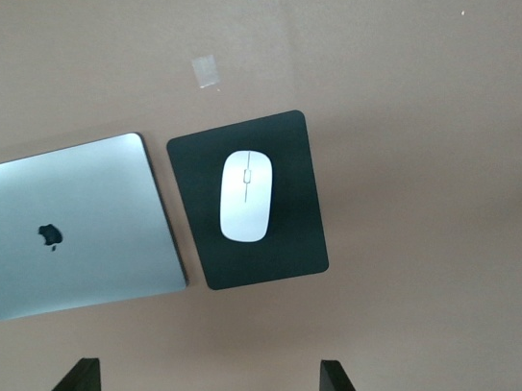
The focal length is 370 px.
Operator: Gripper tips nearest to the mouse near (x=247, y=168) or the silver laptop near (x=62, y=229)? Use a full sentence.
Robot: The fingertips lie closer to one of the mouse near (x=247, y=168) and the silver laptop near (x=62, y=229): the mouse.
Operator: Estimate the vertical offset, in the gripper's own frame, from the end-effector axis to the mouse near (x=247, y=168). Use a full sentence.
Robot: For the arm to point straight at the mouse near (x=247, y=168), its up/down shift in the gripper frame is 10.7 cm up.
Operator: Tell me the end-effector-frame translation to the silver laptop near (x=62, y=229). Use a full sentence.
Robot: In the end effector's own frame, reaching the silver laptop near (x=62, y=229) takes a move of 21.2 cm to the left, 3.3 cm up and 31.5 cm forward.
